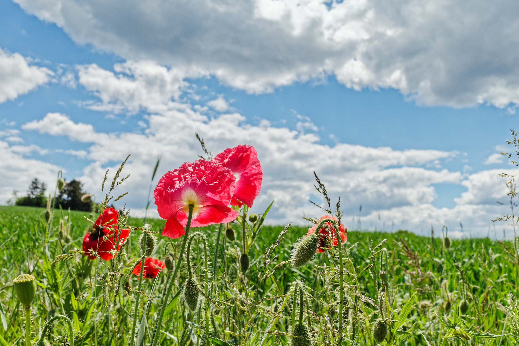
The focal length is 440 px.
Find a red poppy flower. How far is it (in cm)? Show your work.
Pixel: (195, 193)
Opposite edges: (158, 211), (235, 178)
Span in the image = √((235 − 158)² + (211 − 178)²) = 84 px
Real span ≈ 6.5 cm
Distance = focal length × real span / span in the image = 440 × 6.5 / 84 = 34.0 cm
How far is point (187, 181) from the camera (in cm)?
33.6
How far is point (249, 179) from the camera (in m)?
0.420
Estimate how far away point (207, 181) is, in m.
0.340
